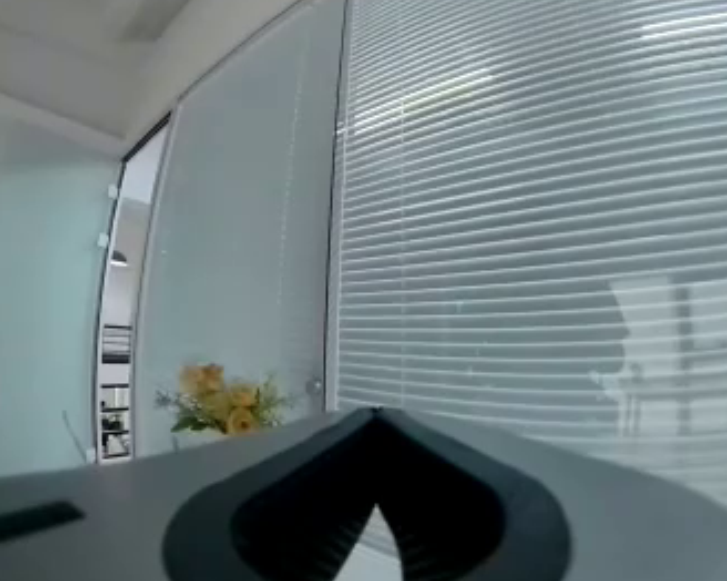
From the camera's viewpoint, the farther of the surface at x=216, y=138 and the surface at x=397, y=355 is the surface at x=216, y=138.
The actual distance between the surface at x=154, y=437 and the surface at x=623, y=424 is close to 1432 mm.
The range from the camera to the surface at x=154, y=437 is 1152 mm.
